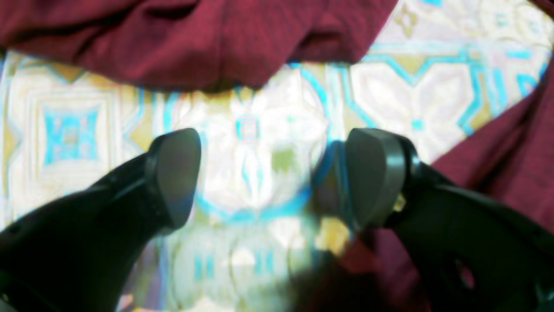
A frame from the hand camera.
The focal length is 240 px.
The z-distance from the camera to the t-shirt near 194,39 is 4.1 in.
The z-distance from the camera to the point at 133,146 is 4.5 in.
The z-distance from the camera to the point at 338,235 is 4.4 in.
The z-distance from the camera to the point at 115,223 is 2.5 in.
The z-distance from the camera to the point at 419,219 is 2.8 in.
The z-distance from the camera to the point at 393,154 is 2.7 in.
